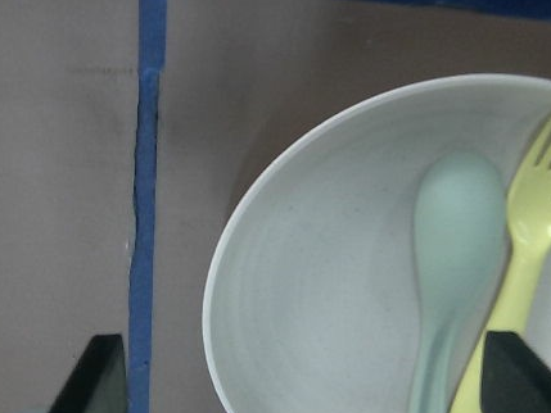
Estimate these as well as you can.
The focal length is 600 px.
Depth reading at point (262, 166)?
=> Roughly 238 mm from the viewpoint.
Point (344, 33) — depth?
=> Roughly 220 mm.
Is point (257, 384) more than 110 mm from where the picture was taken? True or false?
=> True.
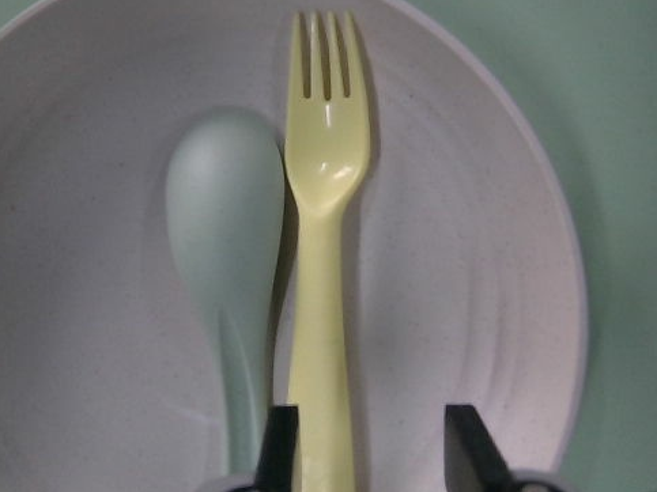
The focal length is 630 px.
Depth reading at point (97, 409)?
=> Roughly 199 mm from the viewpoint.
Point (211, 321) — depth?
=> Roughly 183 mm.
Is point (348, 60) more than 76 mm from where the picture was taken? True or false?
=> True.
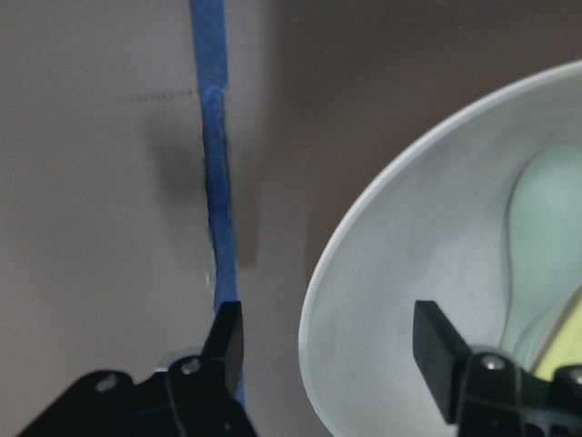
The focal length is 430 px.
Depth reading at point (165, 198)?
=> Roughly 152 mm from the viewpoint.
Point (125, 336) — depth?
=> Roughly 180 mm.
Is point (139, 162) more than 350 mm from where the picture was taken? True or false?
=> False.
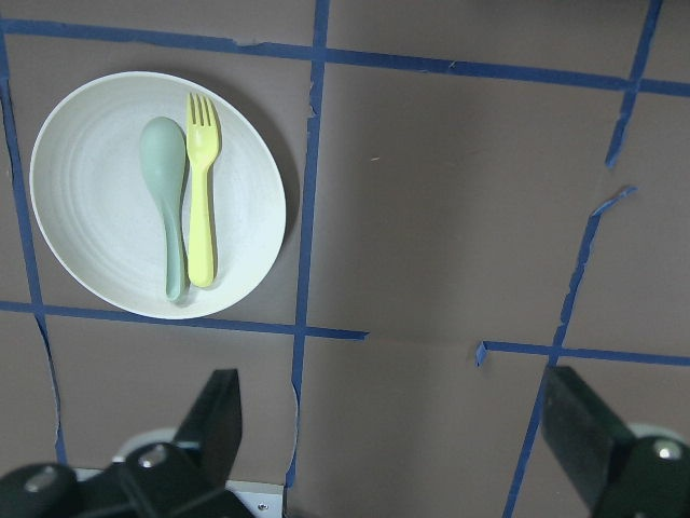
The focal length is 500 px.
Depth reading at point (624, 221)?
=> Roughly 420 mm from the viewpoint.
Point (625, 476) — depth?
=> Roughly 92 mm.
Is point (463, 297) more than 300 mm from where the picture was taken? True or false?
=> True.
